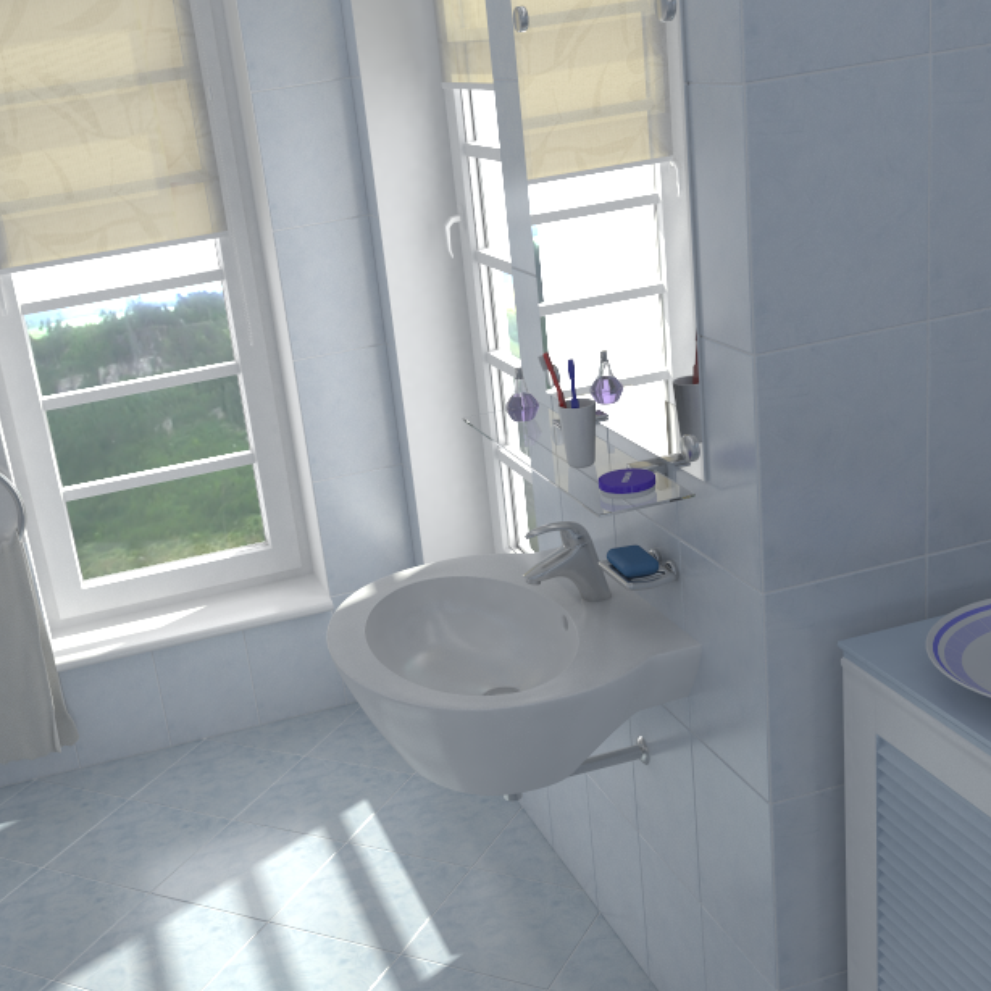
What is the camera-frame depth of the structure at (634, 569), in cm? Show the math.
Edges: (609, 549), (663, 582)
Real size parallel to the image plane ≈ 9.9 cm
Size in pixels = √((663 - 609)² + (582 - 549)²) = 63 px
Focal length ≈ 1430 px
Depth = focal length · real size / size in pixels = 1430 · 9.9 / 63 = 224.7 cm
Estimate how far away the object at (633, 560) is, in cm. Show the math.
Edges: (608, 563), (659, 563)
Real size parallel to the image plane ≈ 8.1 cm
Size in pixels = 659 - 608 = 51 px
Depth = focal length · real size / size in pixels = 1430 · 8.1 / 51 = 227.1 cm
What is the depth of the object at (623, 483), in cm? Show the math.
Edges: (598, 484), (656, 478)
Real size parallel to the image plane ≈ 8.5 cm
Size in pixels = √((656 - 598)² + (484 - 478)²) = 58 px
Depth = focal length · real size / size in pixels = 1430 · 8.5 / 58 = 209.6 cm
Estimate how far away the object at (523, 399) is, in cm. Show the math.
Edges: (515, 370), (536, 413)
Real size parallel to the image plane ≈ 8.5 cm
Size in pixels = √((536 - 515)² + (413 - 370)²) = 48 px
Depth = focal length · real size / size in pixels = 1430 · 8.5 / 48 = 253.2 cm
